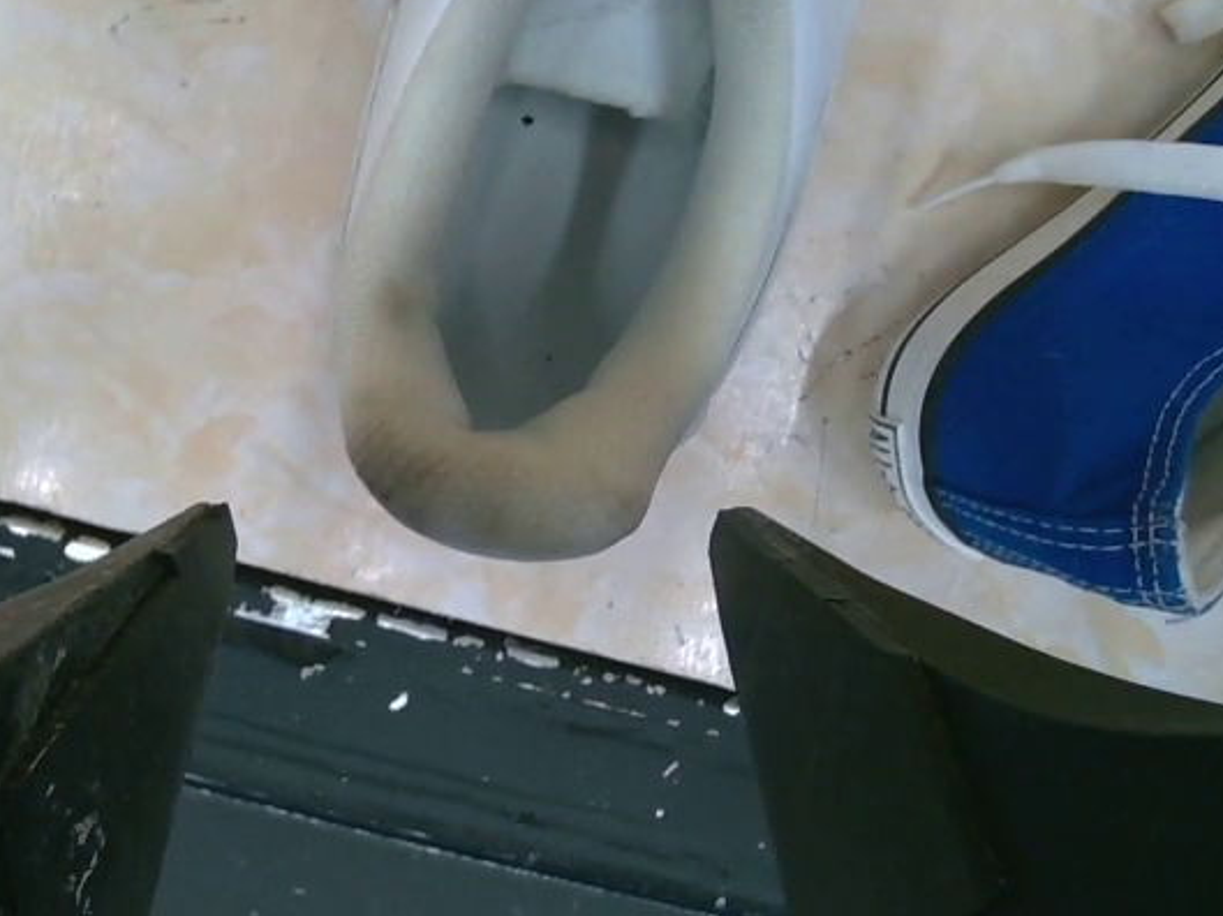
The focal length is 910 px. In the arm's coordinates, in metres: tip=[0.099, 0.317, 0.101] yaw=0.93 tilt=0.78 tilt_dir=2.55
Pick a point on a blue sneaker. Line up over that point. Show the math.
Blue sneaker: pixel (1057, 422)
Going straight down, the gripper lands at: (498, 466)
Offset right in the image ≈ 0.111 m
Offset up in the image ≈ 0.018 m
Image right, in the arm's axes = (cos(yaw), sin(yaw)) = (cos(0.93), sin(0.93)) = (0.598, 0.802)
Image up, in the arm's axes = (-sin(yaw), cos(yaw)) = (-0.802, 0.598)
Move = offset right * image right + offset up * image up = 0.111 * (0.598, 0.802) + 0.018 * (-0.802, 0.598) = (0.052, 0.100) m
Goal = tip + move = (0.099, 0.317) + (0.052, 0.100) = (0.151, 0.417) m
Distance to move = sqrt(0.052^2 + 0.100^2) = 0.113 m
Already lined up (within 0.02 m)? 0.113 >= 0.02, so no
